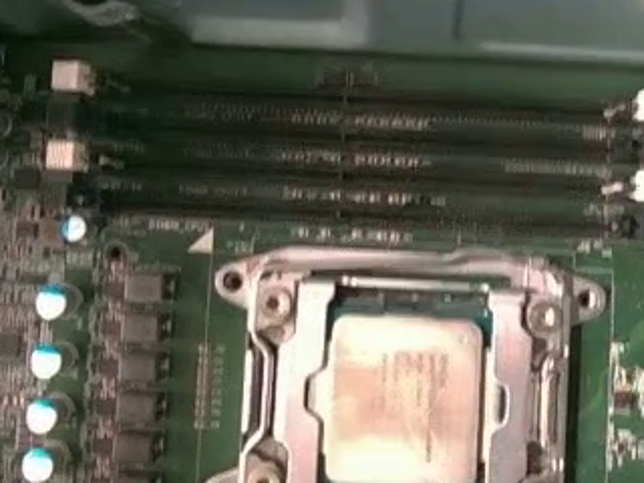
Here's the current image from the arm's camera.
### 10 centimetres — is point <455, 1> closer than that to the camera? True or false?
False

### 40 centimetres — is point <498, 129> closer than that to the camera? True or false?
True

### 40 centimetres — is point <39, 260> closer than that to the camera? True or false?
True

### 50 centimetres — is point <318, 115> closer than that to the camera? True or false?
True

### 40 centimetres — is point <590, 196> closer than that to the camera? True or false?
True

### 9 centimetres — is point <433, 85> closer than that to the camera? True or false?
False

